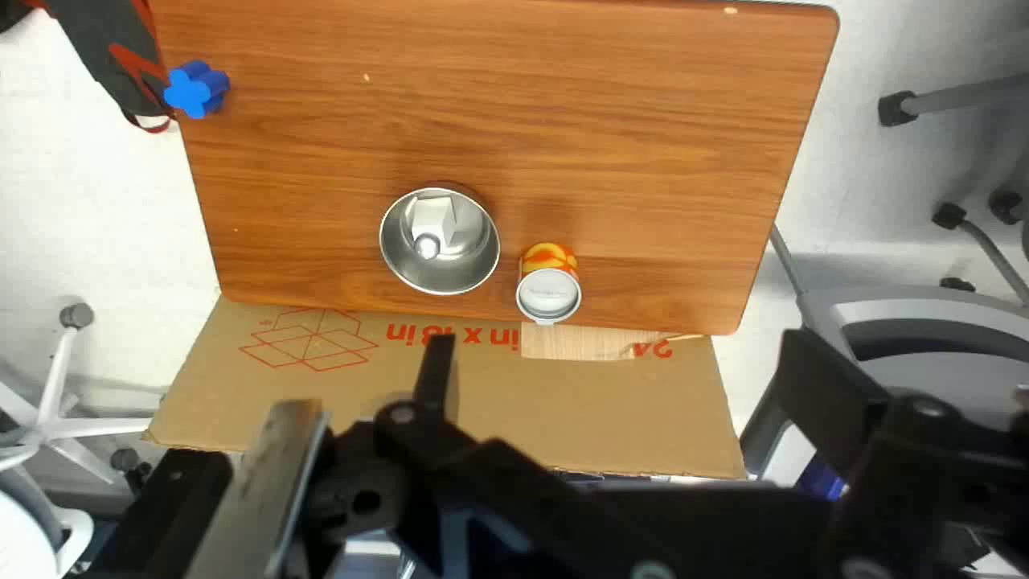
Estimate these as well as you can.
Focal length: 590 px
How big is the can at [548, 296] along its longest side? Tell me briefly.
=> In real life, the can at [548, 296] is about 8.6 centimeters long.
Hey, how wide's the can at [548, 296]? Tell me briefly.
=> Side to side, the width of the can at [548, 296] is about 6.1 centimeters.
